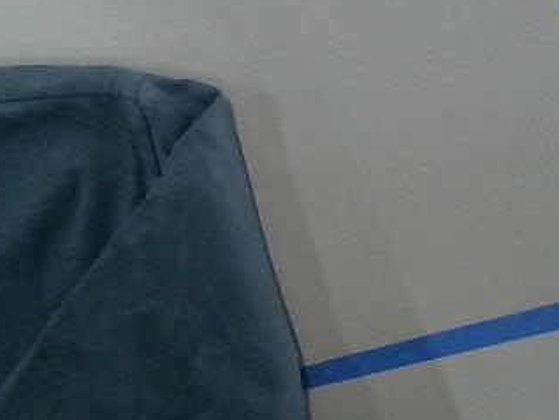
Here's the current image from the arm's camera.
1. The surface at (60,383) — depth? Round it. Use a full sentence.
Relative to the camera, the surface at (60,383) sits at a depth of 14 in.
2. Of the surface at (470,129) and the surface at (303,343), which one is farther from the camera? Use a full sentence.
Ranking the surface at (303,343) and the surface at (470,129) by depth, the farther comes out as the surface at (303,343).
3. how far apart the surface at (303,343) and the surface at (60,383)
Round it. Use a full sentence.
A straight line from the surface at (303,343) to the surface at (60,383) would be 4 in long.
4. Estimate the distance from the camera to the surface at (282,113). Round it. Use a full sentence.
From where the picture was taken, the surface at (282,113) is about 11 in away.
